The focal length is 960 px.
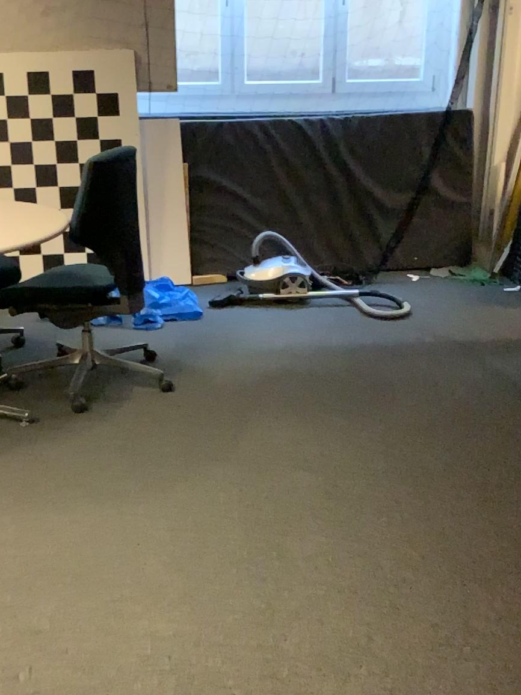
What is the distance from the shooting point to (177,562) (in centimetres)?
271

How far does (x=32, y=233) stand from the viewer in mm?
3532

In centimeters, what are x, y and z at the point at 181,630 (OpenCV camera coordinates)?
(-20, 72, 240)

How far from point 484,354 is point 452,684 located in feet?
7.66

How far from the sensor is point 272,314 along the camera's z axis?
4883 mm

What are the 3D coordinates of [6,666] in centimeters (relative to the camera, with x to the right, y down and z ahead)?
(-61, 77, 226)

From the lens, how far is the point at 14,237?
353 centimetres

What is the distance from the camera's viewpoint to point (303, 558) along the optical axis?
273 cm

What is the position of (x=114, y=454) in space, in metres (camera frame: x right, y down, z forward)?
(-0.52, 0.38, 3.37)

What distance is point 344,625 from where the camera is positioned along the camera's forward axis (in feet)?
7.95

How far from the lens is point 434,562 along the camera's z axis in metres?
2.71

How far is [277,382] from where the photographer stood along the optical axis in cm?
403

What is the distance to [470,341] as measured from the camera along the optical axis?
14.8 ft
